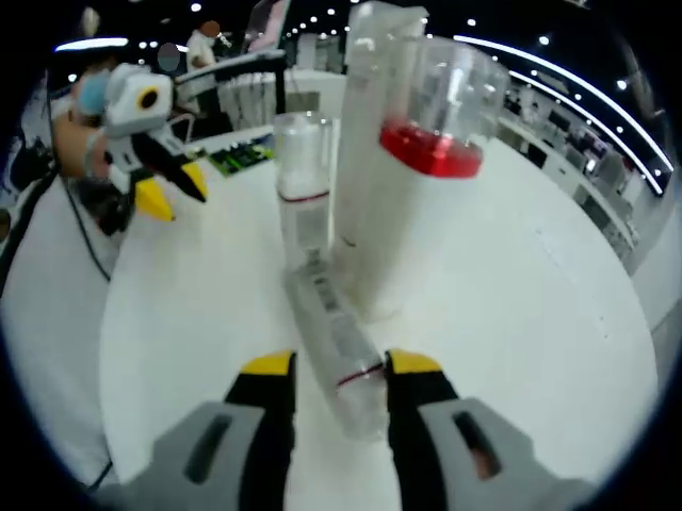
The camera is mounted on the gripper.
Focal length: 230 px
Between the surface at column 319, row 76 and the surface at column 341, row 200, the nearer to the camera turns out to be the surface at column 341, row 200.
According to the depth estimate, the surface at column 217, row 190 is 25.9cm from the camera.
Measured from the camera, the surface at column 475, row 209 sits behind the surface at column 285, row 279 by 9.9cm.
